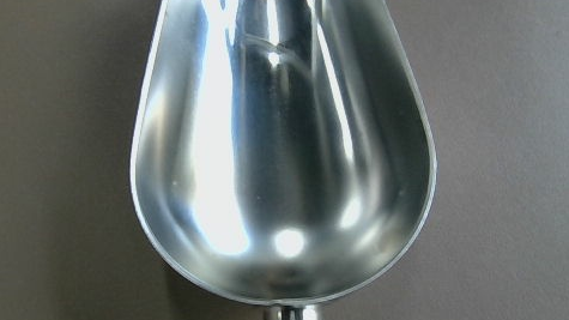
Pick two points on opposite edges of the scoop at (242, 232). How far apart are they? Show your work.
Physical size ≈ 8.3 cm
Opposite edges: (146, 232), (417, 232)
Size in pixels = 417 − 146 = 271 px
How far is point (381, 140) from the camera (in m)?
0.189
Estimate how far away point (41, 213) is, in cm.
21.9
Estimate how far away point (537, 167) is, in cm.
21.7
